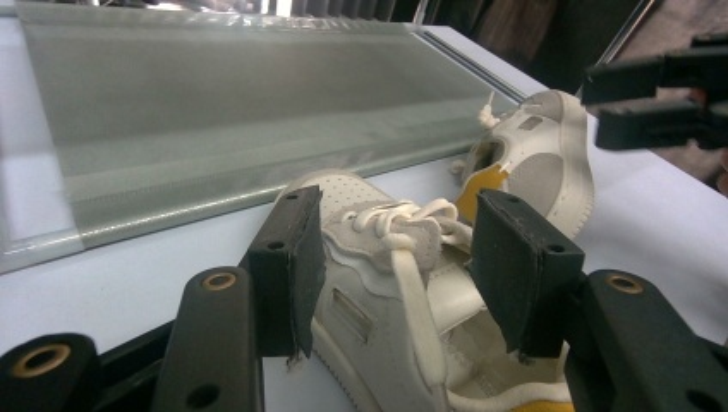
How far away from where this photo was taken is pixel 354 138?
289 millimetres

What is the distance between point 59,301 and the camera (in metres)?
0.149

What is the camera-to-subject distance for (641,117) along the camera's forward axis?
179mm

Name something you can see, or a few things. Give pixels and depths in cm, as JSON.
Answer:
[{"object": "upright shoe", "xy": [387, 284], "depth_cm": 10.1}]

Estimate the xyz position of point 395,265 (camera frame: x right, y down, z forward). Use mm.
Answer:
(8, 16, 100)

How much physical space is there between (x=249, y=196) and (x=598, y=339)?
7.24 inches

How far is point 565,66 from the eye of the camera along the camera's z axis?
4.142ft

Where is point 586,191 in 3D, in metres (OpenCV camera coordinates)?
(0.128, -0.009, 0.214)

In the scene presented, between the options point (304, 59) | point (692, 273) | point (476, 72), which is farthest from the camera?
point (476, 72)

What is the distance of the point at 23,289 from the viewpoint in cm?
14.9

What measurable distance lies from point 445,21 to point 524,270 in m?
1.780

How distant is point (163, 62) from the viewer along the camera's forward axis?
295mm

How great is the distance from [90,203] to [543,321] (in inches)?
7.98

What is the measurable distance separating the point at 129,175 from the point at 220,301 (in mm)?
174

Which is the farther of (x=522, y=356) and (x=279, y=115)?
(x=279, y=115)

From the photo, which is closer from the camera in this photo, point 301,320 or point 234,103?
point 301,320

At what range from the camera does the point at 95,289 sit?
15.7cm

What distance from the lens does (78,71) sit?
258mm
